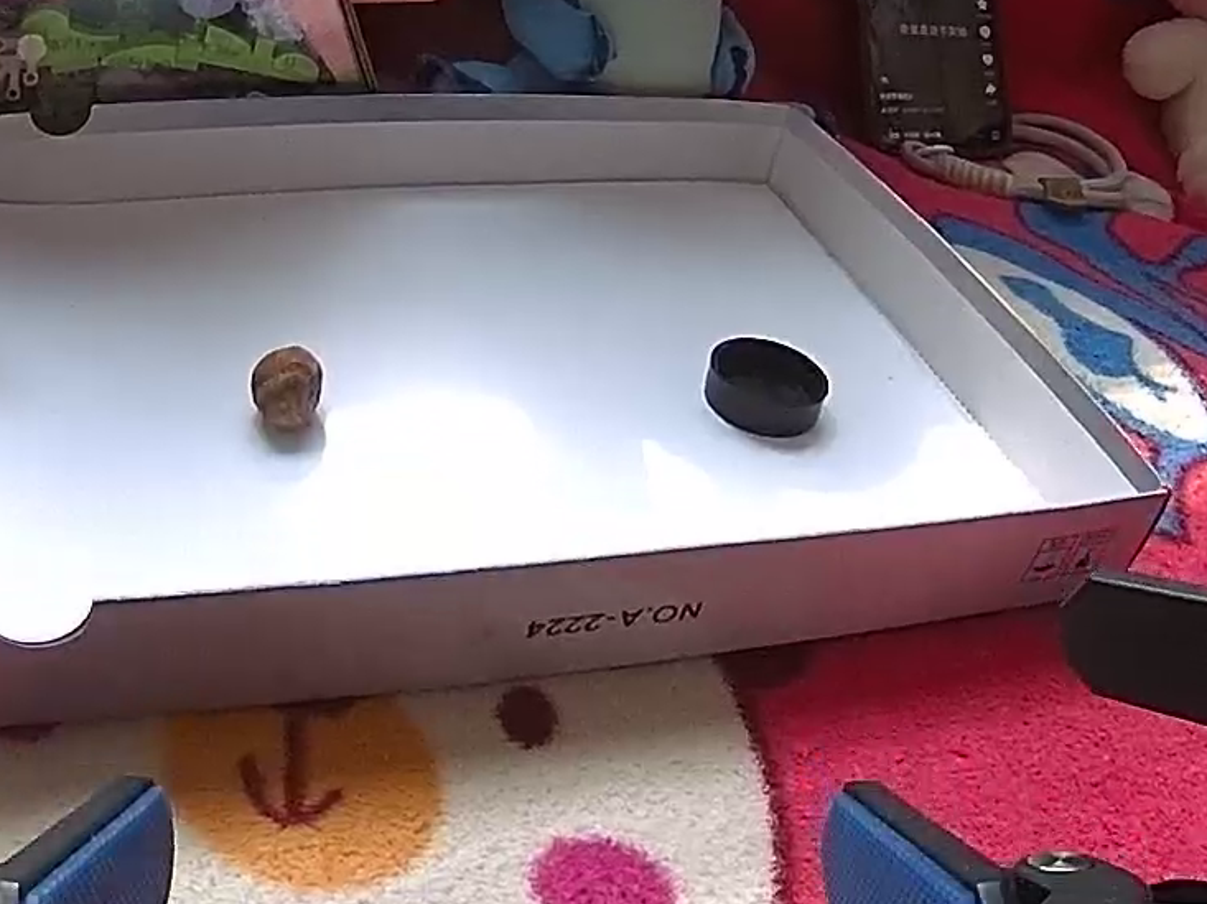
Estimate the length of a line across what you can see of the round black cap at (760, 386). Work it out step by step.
Actual span ≈ 3.4 cm
Opposite edges: (707, 369), (824, 408)
Apparent span = √((824 − 707)² + (408 − 369)²) = 123 px
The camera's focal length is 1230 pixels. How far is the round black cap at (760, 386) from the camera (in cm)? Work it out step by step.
Distance = focal length × actual span ÷ apparent span = 1230 × 3.4 ÷ 123 = 34.0 cm
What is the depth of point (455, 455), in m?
0.30
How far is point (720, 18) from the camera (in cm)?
43.8
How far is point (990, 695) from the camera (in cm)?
26.5
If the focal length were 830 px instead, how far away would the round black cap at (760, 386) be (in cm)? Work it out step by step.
Distance = focal length × actual span ÷ apparent span = 830 × 3.4 ÷ 123 = 22.9 cm
